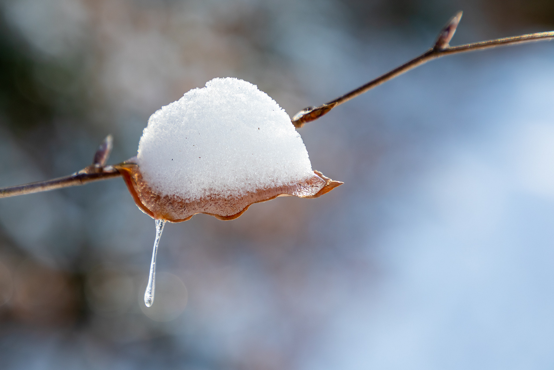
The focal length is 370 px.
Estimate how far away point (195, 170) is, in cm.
6.9
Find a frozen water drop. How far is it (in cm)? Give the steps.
Pixel: (153, 266)
Opposite edges: (147, 306), (160, 220)
Size in the image = sqrt((160 - 147)**2 + (306 - 220)**2) = 87 px
True size ~ 2.1 cm
Distance from the camera = focal length * true size / size in the image = 370 * 2.1 / 87 = 8.9 cm
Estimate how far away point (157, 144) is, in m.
0.071
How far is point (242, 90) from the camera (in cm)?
7.5
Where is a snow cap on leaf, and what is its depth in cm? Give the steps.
Pixel: (219, 154)
Opposite edges: (118, 167), (304, 146)
Size in the image = sqrt((304 - 118)**2 + (167 - 146)**2) = 187 px
True size ~ 3.6 cm
Distance from the camera = focal length * true size / size in the image = 370 * 3.6 / 187 = 7.1 cm
